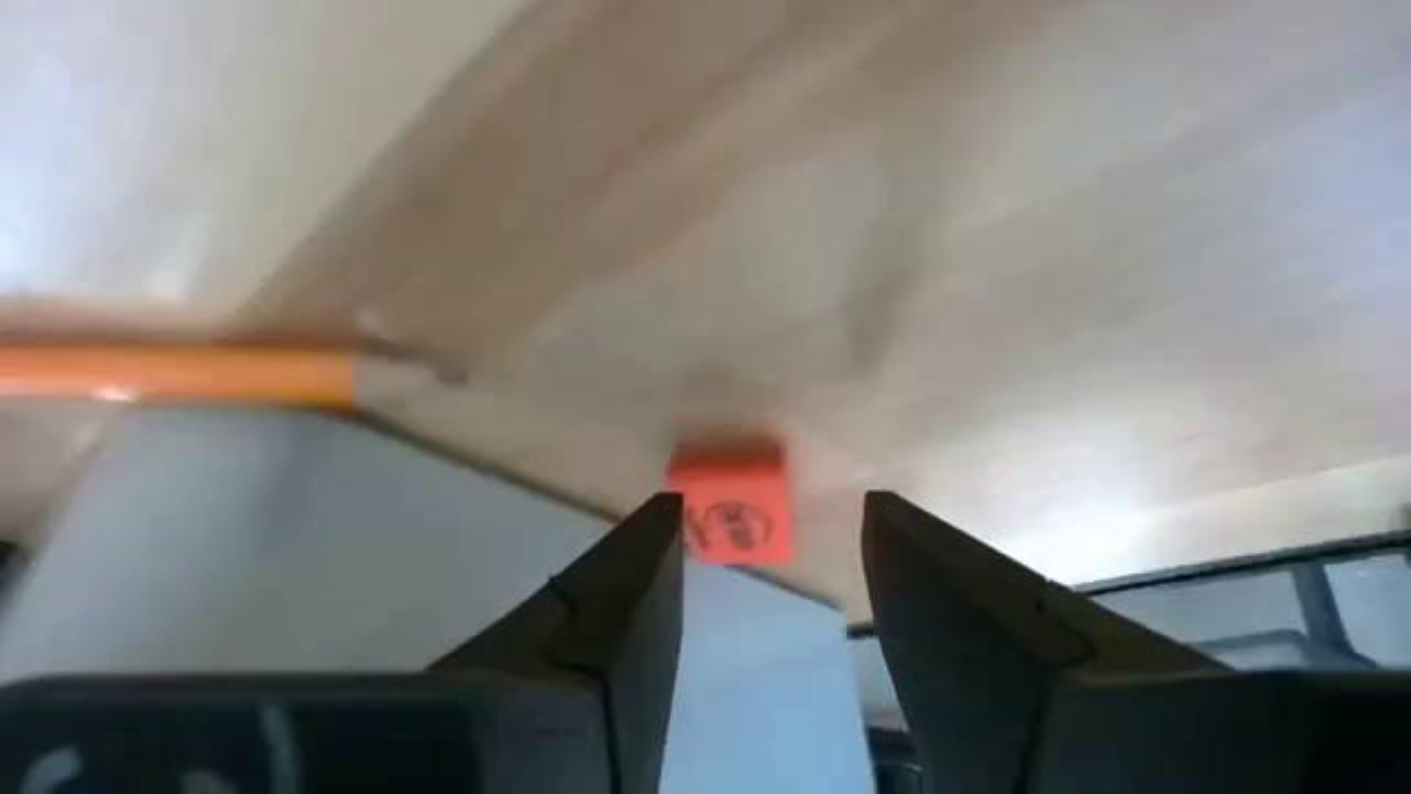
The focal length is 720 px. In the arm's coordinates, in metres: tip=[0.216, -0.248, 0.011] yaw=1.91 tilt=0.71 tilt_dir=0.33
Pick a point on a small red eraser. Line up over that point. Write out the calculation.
Small red eraser: at (728, 495)
Spot straight below the gripper: (775, 476)
Gap right in the image: about -0.008 m
Gap up in the image: about -0.005 m
Image right, in the arm's axes = (cos(yaw), sin(yaw)) = (cos(1.91), sin(1.91)) = (-0.333, 0.943)
Image up, in the arm's axes = (-sin(yaw), cos(yaw)) = (-0.943, -0.333)
Move = gap right * image right + gap up * image up = -0.008 * (-0.333, 0.943) + (-0.005) * (-0.943, -0.333) = (0.007, -0.006) m
Goal = tip + move = (0.216, -0.248) + (0.007, -0.006) = (0.223, -0.254) m
Distance to move = sqrt(0.007^2 + (-0.006)^2) = 0.009 m
Already lined up (within 0.02 m)? 0.009 < 0.02, so yes
